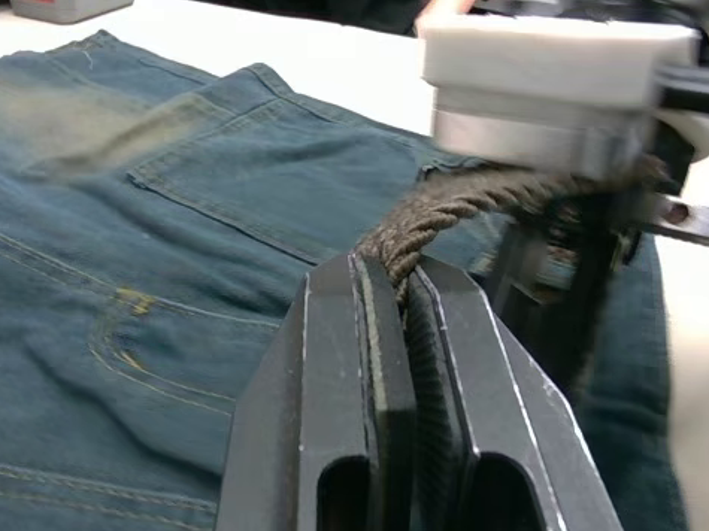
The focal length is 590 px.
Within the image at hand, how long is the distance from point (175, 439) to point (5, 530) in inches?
2.05

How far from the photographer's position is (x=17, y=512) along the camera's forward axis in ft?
0.561

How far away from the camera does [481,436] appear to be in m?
0.059

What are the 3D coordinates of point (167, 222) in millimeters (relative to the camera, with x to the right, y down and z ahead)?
(-96, -22, 299)

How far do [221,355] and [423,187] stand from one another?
0.456 ft

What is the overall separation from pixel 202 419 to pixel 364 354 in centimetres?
14.9

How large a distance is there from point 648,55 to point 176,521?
170 mm

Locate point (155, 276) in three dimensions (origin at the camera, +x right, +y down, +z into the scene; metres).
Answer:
(-0.089, 0.005, 0.262)

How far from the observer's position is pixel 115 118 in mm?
400

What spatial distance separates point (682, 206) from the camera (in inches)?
6.31

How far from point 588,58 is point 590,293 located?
7.5 cm

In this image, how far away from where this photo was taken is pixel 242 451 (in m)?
0.060

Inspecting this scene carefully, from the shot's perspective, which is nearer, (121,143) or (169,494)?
(169,494)

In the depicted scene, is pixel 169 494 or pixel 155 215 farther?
pixel 155 215

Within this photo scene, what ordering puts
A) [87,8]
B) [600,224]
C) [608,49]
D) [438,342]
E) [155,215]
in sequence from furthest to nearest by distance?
[87,8], [155,215], [600,224], [608,49], [438,342]

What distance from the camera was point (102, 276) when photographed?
25.5 centimetres

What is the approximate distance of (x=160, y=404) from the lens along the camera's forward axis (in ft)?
0.674

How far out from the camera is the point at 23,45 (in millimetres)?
533

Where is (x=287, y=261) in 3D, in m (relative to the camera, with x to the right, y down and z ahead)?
(-0.033, -0.002, 0.284)

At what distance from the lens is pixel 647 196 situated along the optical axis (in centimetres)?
15.4

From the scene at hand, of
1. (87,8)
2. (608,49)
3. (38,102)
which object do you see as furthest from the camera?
(87,8)

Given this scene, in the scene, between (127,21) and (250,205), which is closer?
(250,205)

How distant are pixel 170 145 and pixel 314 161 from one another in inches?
3.58
